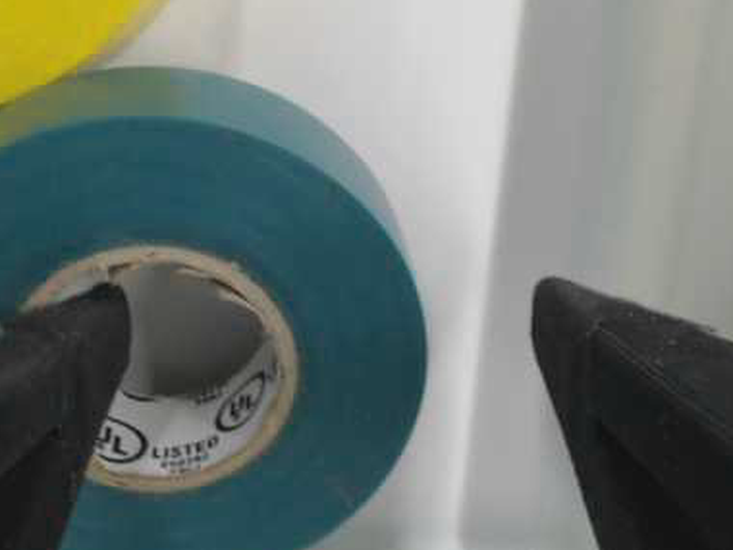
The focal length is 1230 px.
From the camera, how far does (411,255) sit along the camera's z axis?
185mm

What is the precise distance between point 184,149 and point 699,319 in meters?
0.072

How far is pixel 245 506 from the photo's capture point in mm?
164

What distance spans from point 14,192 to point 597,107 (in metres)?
0.084

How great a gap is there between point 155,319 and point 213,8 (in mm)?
48

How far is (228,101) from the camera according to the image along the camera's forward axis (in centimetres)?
15.5

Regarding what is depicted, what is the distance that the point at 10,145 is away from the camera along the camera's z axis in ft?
0.472

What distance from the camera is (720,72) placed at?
162 mm

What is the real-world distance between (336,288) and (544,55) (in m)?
0.052

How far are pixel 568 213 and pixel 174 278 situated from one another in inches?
2.35

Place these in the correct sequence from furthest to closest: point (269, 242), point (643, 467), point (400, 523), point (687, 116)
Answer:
point (400, 523) → point (687, 116) → point (269, 242) → point (643, 467)

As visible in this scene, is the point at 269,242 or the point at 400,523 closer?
the point at 269,242

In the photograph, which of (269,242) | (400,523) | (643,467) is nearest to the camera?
(643,467)

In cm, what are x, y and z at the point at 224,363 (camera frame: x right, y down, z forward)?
(-2.2, 1.4, 18.8)

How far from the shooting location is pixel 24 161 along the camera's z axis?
0.145 meters

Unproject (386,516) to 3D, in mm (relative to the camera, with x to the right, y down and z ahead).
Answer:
(3, 38, 193)

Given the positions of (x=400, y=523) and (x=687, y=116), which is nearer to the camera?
(x=687, y=116)

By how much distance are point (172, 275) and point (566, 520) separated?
0.071m

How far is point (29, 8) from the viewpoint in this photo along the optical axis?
0.515 feet

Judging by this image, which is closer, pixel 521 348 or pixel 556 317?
pixel 556 317

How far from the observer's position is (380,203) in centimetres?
16.3

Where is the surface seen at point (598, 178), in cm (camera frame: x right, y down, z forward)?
(3.4, -1.4, 18.1)

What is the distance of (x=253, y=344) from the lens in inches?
7.36
